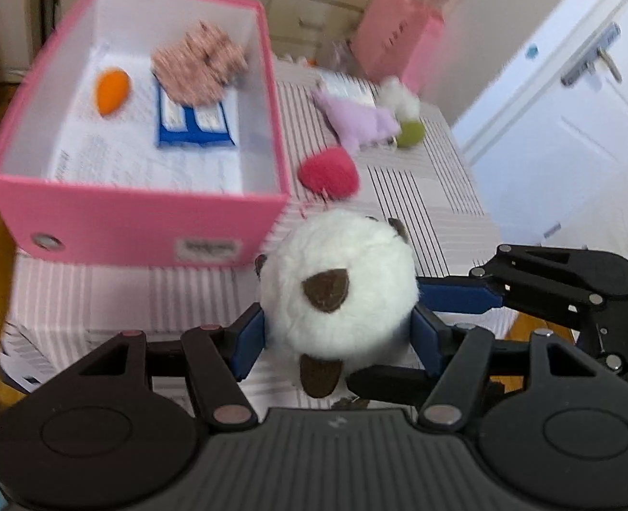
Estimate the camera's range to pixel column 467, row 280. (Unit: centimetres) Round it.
Roughly 17 cm from the viewpoint.

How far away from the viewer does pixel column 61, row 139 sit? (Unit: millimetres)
The camera is 279 mm from pixel column 61, row 139.

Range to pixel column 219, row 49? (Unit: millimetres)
Looks like 346 mm.

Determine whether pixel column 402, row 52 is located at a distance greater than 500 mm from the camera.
Yes

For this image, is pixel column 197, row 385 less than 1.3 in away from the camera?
No

